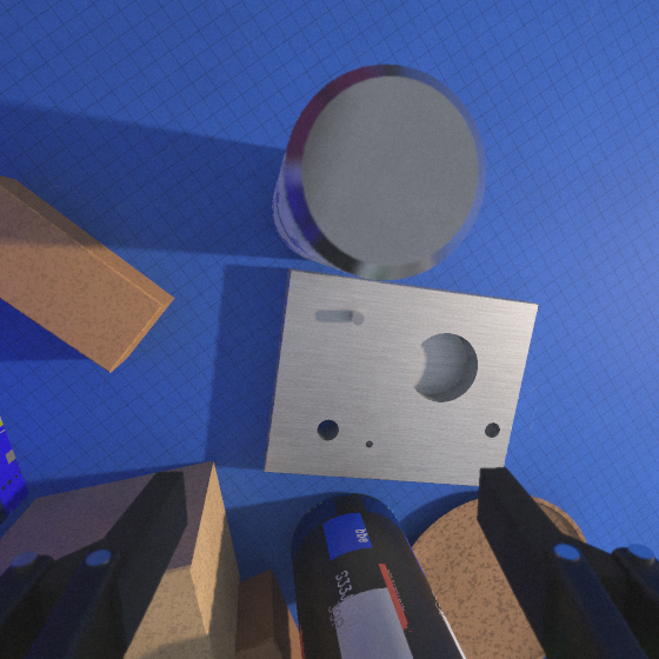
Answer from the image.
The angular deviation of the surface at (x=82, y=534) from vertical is 0 deg.
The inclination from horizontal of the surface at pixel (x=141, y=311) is 0 deg.
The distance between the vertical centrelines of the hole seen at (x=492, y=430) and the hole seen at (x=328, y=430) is 4 in.
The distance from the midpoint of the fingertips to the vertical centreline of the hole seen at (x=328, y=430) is 1 in.
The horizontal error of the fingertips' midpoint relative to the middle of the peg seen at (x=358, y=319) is 2 in.
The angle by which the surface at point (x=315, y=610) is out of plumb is 0 deg.
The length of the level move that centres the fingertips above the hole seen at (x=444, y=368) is 3 in.
